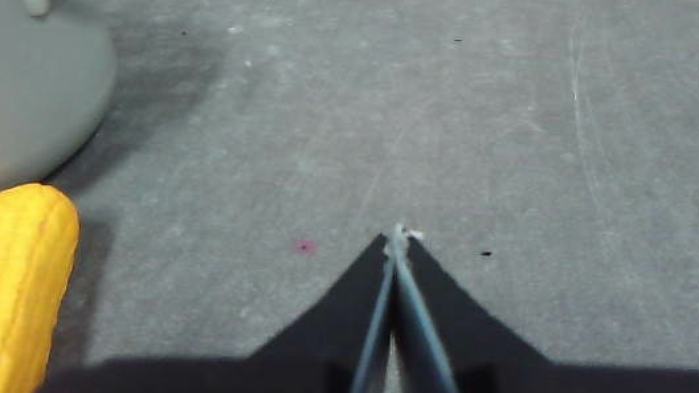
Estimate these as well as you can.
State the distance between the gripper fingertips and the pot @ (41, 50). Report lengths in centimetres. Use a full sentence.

From the fingertips, the distance to the pot @ (41, 50) comes to 24.0 cm.

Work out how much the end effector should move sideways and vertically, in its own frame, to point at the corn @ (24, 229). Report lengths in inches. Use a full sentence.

The sideways and vertical offset from the gripper's axis to the corn @ (24, 229) is 6.1 in to the left and 2.1 in down.

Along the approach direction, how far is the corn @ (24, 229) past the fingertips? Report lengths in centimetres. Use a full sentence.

Ignoring sideways offset, the corn @ (24, 229) is ahead of the fingertips along the approach axis by 10.0 cm.

